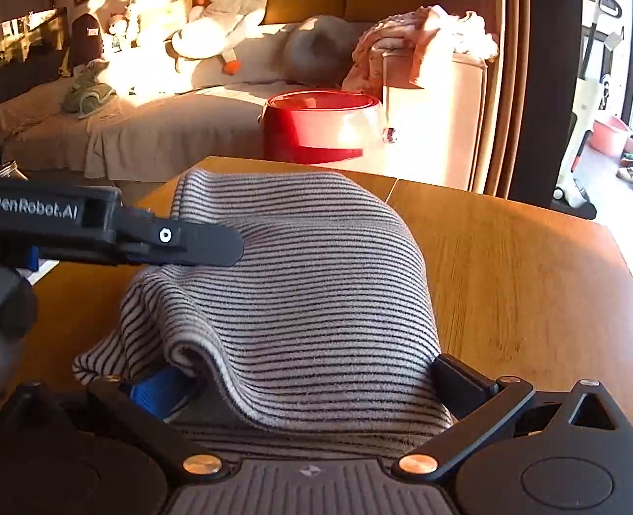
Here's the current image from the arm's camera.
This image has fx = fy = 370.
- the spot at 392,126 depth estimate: 80.6cm.
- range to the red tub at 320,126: 59.2cm.
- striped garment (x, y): 306,291
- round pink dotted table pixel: Round pink dotted table not visible.
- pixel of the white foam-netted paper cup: Not in the image.
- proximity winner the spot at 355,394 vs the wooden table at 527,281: The spot at 355,394.
